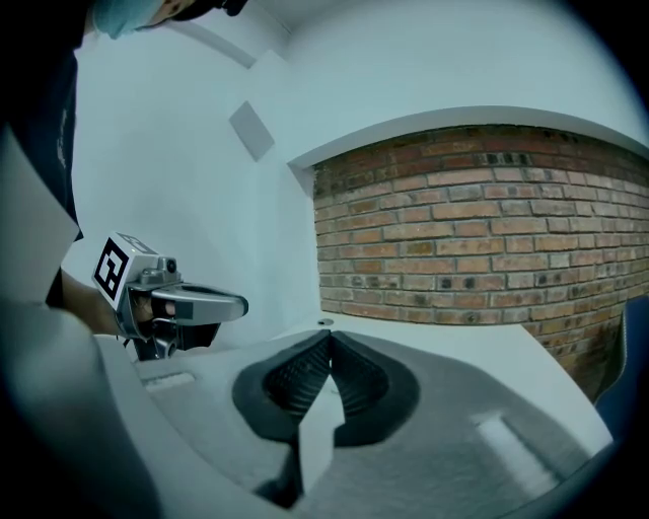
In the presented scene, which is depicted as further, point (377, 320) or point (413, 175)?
point (377, 320)

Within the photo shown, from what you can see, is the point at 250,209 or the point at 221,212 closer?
the point at 221,212

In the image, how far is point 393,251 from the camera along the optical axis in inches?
20.88

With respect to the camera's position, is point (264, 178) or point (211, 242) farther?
point (264, 178)

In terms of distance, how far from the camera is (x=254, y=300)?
0.483 meters

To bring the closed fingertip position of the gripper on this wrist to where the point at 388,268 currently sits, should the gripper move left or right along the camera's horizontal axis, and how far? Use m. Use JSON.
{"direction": "right", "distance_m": 0.235}

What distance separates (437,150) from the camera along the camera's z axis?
0.417 metres

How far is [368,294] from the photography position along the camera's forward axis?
58.7 centimetres

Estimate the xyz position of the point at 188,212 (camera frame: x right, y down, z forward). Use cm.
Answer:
(-46.0, -14.6, 39.5)

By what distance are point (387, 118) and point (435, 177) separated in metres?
0.256

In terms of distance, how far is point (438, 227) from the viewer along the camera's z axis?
1.462 ft

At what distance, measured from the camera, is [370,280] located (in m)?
0.581

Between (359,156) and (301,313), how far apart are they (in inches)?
28.09

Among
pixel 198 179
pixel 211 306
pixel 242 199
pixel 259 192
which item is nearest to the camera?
pixel 211 306

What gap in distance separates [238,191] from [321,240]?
411mm

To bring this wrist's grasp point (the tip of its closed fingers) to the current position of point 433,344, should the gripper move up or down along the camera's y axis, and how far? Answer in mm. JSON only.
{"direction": "down", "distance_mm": 206}

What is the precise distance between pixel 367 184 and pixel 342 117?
0.903 feet

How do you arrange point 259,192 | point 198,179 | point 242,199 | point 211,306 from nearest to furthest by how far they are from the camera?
point 211,306
point 198,179
point 242,199
point 259,192

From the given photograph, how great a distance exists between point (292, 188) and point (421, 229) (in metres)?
0.531

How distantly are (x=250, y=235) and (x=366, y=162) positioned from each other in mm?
555

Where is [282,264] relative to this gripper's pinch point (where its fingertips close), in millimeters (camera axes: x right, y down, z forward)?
(-162, -24, 462)

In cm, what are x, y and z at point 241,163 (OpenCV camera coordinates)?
(-36.4, -39.7, 54.9)

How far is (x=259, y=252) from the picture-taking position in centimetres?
52.0

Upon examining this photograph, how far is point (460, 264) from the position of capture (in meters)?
0.410

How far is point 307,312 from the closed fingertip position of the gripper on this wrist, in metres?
0.586

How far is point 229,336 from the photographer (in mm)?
407

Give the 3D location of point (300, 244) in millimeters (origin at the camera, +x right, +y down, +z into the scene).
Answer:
(-112, -50, 642)
